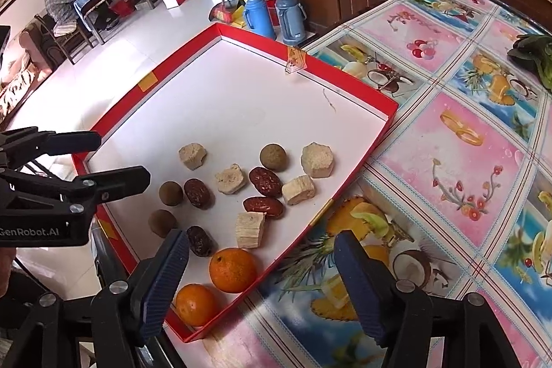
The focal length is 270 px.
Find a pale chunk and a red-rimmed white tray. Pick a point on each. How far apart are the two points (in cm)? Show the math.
Pale chunk: pixel (299, 190), depth ~ 19.4 cm
Red-rimmed white tray: pixel (225, 92), depth ~ 28.8 cm
Offset across the image ~ 12.0 cm
Depth offset = 28.8 - 19.4 = 9.4 cm
Total distance = sqrt(offset across the image**2 + depth offset**2) = sqrt(12.0**2 + 9.4**2) = 15.2 cm
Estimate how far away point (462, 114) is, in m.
0.22
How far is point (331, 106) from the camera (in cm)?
25.2
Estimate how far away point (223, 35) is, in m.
0.33
